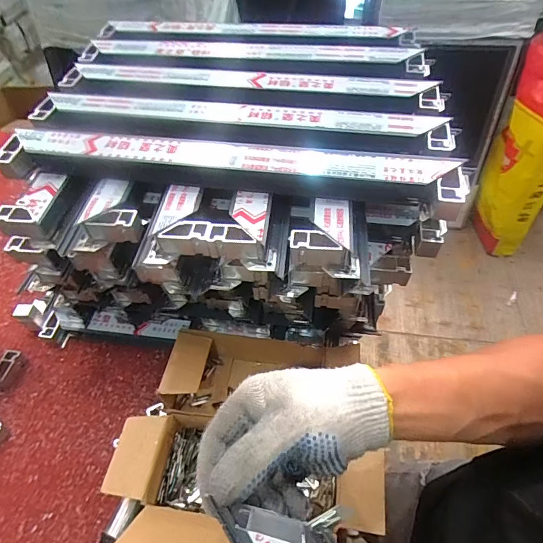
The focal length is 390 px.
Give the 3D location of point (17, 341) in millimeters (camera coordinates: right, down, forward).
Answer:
(-385, 106, 585)

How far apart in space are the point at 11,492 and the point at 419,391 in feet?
1.60

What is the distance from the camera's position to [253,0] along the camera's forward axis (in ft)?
3.39

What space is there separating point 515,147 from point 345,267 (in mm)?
929

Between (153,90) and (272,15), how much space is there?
77.9 cm

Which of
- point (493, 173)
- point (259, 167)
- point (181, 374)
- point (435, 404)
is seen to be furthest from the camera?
point (493, 173)

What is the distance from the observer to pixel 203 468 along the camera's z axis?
268 mm

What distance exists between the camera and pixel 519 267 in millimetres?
1304

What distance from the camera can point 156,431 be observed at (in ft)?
1.48

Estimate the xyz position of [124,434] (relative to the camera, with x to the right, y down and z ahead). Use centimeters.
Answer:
(-16.6, 18.4, 43.6)

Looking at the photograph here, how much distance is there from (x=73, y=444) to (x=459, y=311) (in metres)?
1.20

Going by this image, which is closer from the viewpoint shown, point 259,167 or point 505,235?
point 259,167

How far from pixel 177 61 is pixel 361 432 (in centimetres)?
45.9

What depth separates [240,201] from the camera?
15.51 inches

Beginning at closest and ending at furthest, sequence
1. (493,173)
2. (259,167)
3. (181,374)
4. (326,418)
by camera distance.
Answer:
(326,418), (259,167), (181,374), (493,173)

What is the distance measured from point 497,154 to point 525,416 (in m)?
0.98

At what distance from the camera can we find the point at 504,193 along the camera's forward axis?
1121mm

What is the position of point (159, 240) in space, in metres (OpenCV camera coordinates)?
(-0.109, -0.030, 0.375)

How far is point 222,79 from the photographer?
18.60 inches

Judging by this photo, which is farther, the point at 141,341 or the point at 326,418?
the point at 141,341

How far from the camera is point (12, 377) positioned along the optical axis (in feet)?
1.82

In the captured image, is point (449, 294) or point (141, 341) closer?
point (141, 341)

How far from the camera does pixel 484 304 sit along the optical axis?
4.261ft
